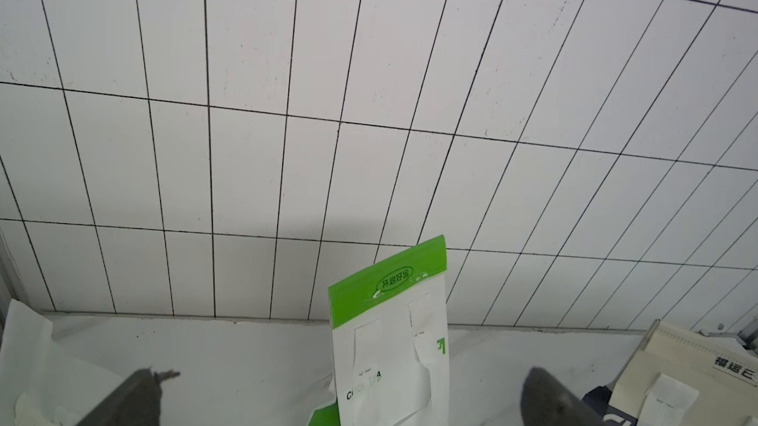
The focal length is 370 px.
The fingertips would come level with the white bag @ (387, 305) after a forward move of 153 millimeters.
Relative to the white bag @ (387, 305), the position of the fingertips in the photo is lower.
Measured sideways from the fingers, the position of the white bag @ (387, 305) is 45 millimeters to the right.
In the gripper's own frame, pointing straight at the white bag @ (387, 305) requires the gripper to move down.
